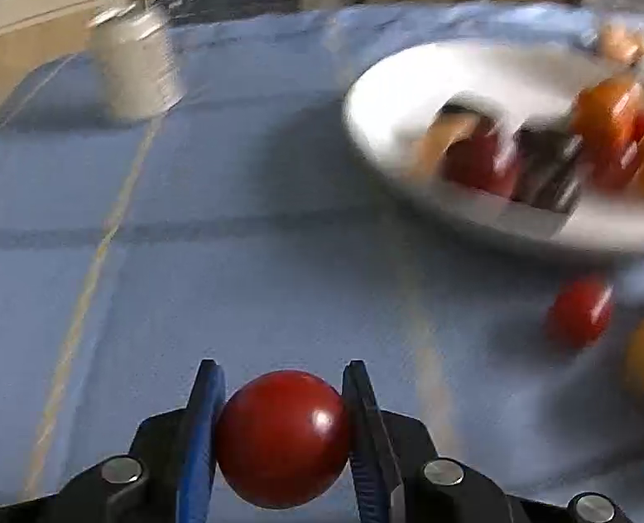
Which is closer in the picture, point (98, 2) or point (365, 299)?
point (365, 299)

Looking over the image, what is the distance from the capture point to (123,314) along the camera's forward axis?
23.0cm

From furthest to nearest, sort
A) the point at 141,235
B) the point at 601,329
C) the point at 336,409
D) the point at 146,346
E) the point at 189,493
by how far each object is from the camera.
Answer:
the point at 141,235 → the point at 146,346 → the point at 601,329 → the point at 336,409 → the point at 189,493

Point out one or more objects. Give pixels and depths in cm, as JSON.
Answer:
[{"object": "blue cloth", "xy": [199, 222], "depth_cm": 28.0}]

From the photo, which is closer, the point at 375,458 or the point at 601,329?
the point at 375,458

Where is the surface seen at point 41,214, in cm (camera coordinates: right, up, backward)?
(-18.0, 2.9, -29.2)

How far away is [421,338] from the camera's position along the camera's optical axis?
214mm

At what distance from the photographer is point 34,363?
20.6 centimetres

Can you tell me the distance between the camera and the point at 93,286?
0.800 feet

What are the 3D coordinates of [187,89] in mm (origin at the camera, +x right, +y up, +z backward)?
(-119, 153, -425)

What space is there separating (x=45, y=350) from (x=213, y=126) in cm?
21.6

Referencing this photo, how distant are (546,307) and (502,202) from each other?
0.174 ft

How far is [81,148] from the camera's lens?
35.5 centimetres

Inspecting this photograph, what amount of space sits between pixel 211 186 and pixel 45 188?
4.91 inches

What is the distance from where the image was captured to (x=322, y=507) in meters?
0.161

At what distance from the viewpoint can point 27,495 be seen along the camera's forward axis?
0.520 feet

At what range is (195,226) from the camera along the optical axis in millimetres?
277

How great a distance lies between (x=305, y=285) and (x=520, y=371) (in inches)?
4.14
